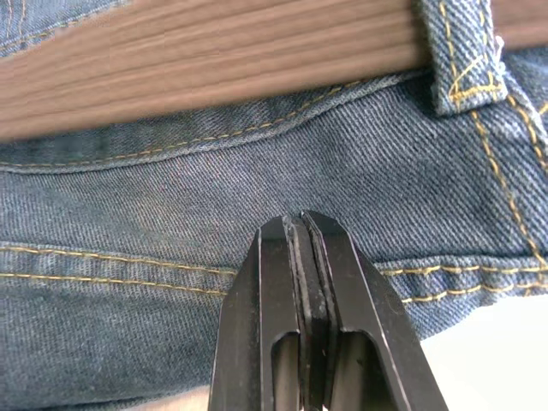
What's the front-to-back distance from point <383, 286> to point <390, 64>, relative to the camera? 22 mm
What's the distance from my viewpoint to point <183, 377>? 99 mm
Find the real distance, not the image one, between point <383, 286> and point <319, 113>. 49 mm
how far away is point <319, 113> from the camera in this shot 91 mm
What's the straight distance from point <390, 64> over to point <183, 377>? 107 mm
